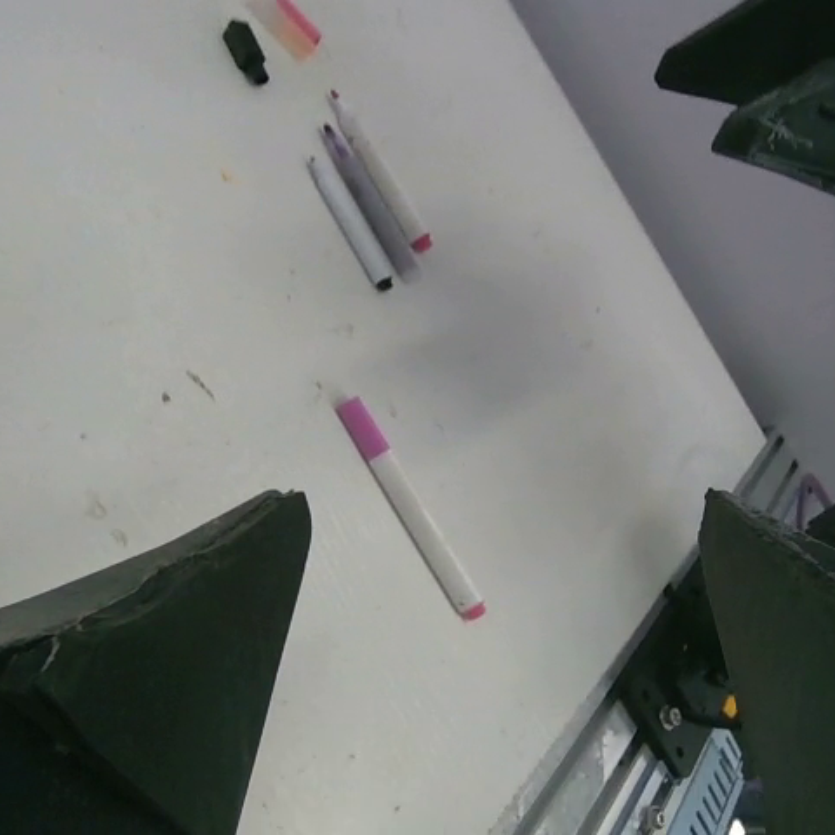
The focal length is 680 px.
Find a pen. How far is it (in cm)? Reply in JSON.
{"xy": [347, 213], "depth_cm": 38.2}
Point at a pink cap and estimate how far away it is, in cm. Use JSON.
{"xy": [362, 427], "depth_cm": 32.8}
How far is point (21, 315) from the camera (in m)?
0.250
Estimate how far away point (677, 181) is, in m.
0.663
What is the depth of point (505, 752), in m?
0.319
